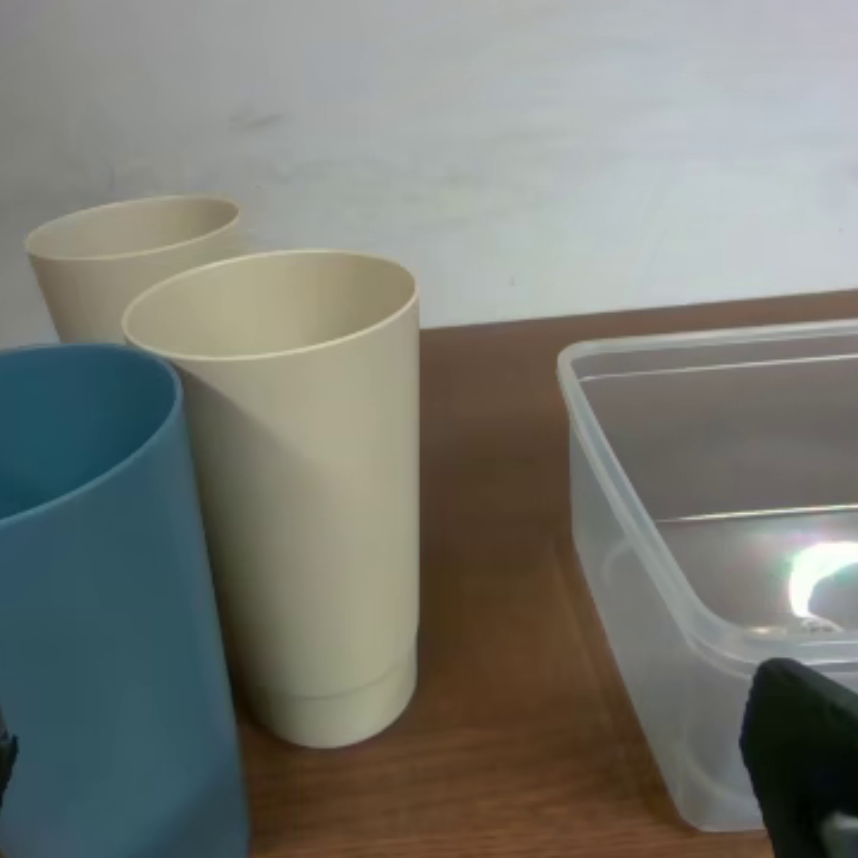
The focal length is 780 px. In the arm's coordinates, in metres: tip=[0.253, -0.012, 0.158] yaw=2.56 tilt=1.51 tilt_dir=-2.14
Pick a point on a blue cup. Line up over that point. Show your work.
Blue cup: at (60, 573)
Going straight down, the gripper lands: below the picture
Error right in the picture ≈ -0.072 m
Error up in the picture ≈ 0.064 m
Picture right, in the arm's axes = (cos(yaw), sin(yaw)) = (cos(2.56), sin(2.56)) = (-0.836, 0.549)
Picture up, in the arm's axes = (-sin(yaw), cos(yaw)) = (-0.549, -0.836)
Move = error right × picture right + error up × picture up = -0.072 × (-0.836, 0.549) + 0.064 × (-0.549, -0.836) = (0.025, -0.093) m
New position = tip + move = (0.253, -0.012) + (0.025, -0.093) = (0.278, -0.105) m
Length of the move = √(0.025² + (-0.093)²) = 0.096 m
Lined up before moving (within 0.02 m)? 0.096 ≥ 0.02, so no
